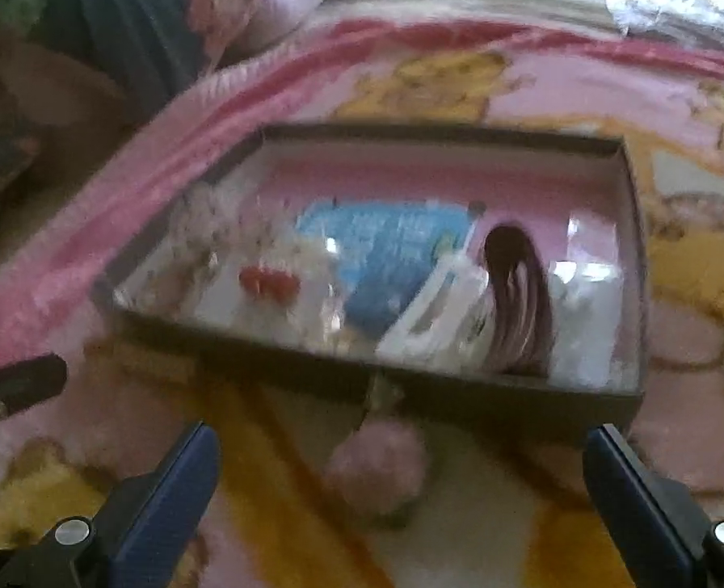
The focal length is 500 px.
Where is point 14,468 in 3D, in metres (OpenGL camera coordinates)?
(-0.204, -0.099, -0.223)

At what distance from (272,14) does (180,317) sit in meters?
0.63

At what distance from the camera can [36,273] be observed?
0.38m

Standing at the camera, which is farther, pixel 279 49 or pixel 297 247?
pixel 279 49

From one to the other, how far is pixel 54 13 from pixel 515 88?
1.683 feet

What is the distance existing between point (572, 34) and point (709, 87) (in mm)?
209

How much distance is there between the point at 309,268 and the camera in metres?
0.27

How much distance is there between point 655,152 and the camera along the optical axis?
14.04 inches

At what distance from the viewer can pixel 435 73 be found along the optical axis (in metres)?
0.54

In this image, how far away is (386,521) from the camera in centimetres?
18.3

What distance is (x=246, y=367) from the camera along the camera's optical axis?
0.24m

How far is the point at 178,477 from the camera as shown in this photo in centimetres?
9.4

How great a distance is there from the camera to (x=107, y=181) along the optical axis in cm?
46.6

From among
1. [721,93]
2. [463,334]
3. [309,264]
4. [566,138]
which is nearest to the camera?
[463,334]

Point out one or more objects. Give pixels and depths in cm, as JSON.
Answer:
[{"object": "tray", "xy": [637, 284], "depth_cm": 21.7}]

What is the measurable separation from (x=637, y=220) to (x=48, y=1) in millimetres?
585

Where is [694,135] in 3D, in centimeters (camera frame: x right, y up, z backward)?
(30.9, 15.1, -37.2)

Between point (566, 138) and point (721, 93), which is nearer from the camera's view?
point (566, 138)
